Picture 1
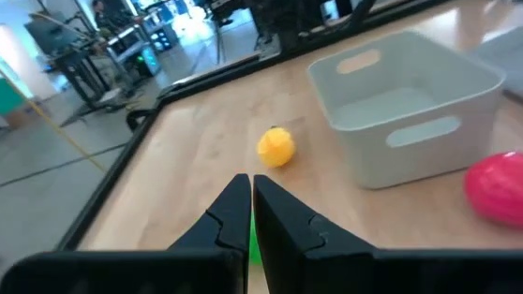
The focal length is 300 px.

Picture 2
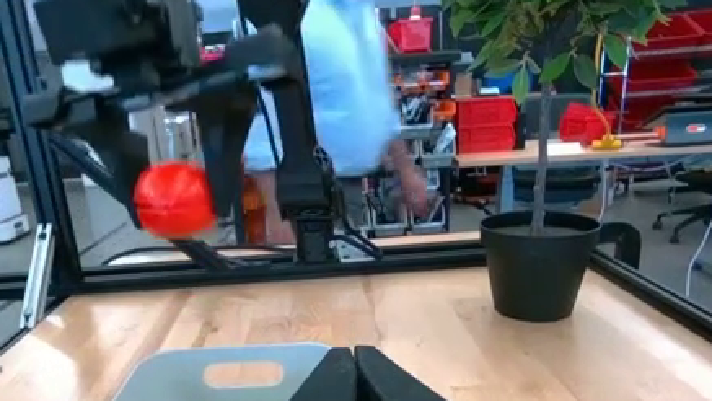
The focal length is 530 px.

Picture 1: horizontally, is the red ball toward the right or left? right
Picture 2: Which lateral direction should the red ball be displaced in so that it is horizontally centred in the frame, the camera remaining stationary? right
